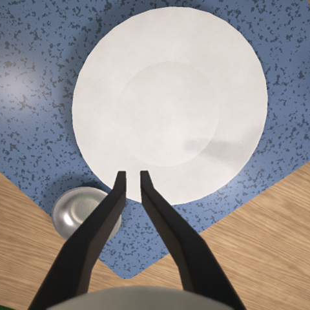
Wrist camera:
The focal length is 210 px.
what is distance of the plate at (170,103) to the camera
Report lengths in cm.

27.9 centimetres.

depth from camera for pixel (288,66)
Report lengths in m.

0.288 metres.

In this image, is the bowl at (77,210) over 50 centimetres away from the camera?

No.

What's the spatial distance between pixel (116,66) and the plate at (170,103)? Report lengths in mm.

82 millimetres.

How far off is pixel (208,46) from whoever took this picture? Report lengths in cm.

25.5 centimetres.

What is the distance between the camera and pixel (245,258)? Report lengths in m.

0.389 metres.

